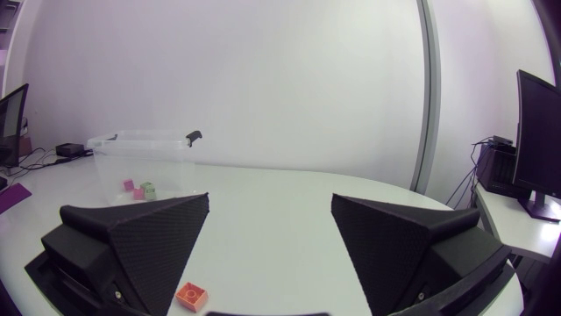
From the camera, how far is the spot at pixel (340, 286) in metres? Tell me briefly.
I'd estimate 0.240 m.
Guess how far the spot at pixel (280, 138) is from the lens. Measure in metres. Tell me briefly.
0.785 m.
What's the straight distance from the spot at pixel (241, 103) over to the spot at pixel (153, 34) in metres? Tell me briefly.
It's about 0.537 m.
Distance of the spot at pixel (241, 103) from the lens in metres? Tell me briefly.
Approximately 0.752 m.
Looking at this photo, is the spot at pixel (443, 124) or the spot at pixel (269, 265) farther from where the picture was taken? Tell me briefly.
Probably the spot at pixel (443, 124).
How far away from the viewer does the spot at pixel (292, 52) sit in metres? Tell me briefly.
Depth: 0.702 m.
